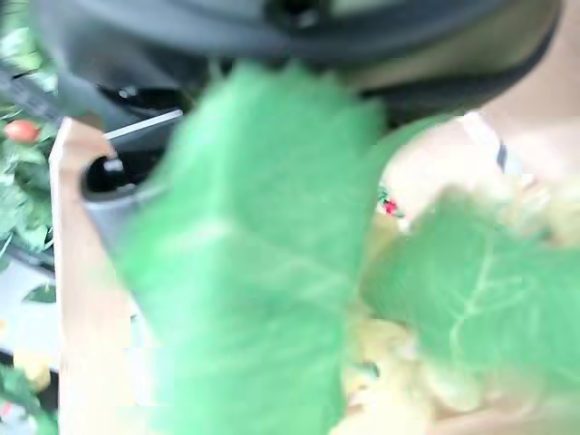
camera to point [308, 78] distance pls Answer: 0.045 m
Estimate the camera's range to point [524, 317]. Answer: 0.099 m
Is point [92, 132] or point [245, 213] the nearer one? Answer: point [245, 213]
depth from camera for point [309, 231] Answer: 0.104 m
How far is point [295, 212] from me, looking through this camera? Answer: 0.103 m
